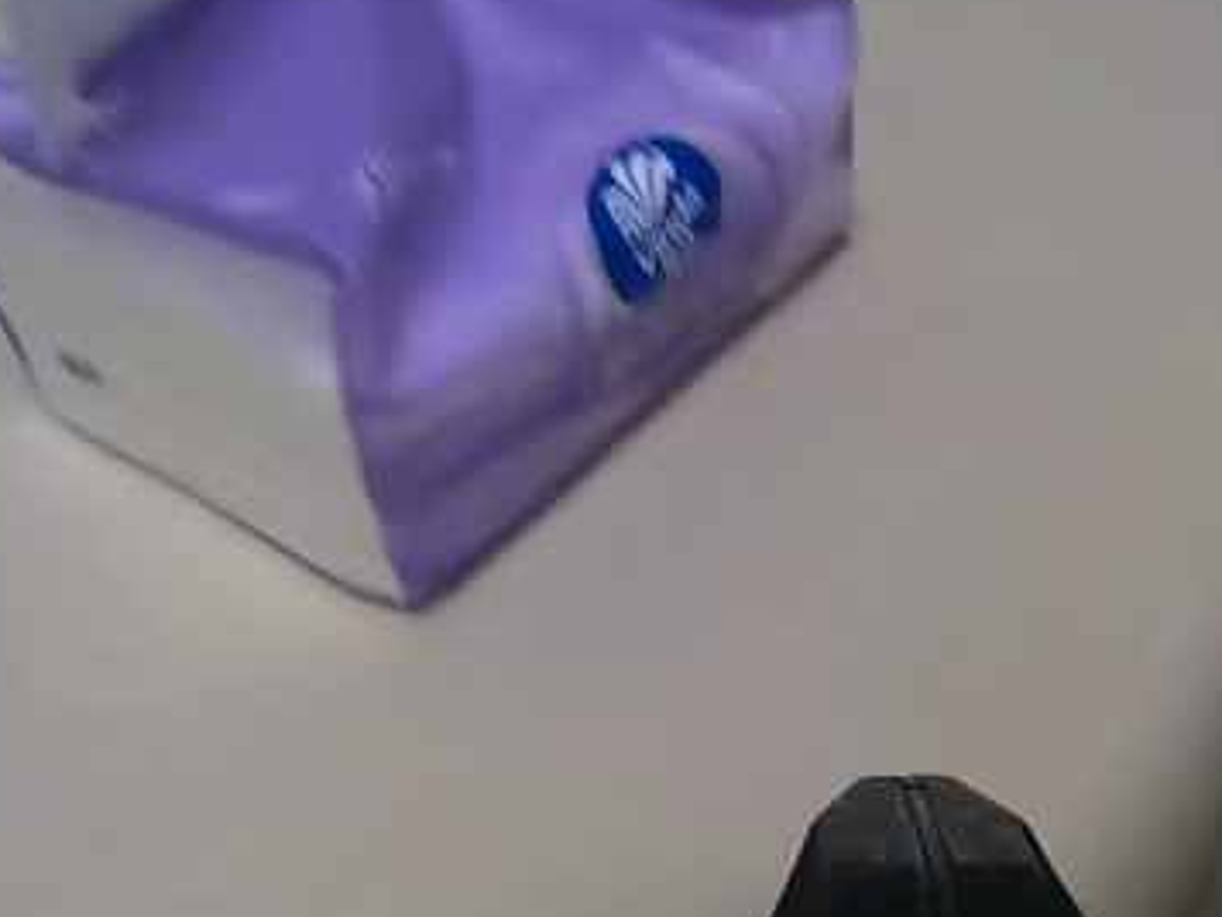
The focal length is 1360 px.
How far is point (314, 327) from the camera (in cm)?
16.3
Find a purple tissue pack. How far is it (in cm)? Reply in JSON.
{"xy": [358, 242], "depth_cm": 16.3}
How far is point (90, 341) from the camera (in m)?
0.195
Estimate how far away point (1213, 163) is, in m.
0.266
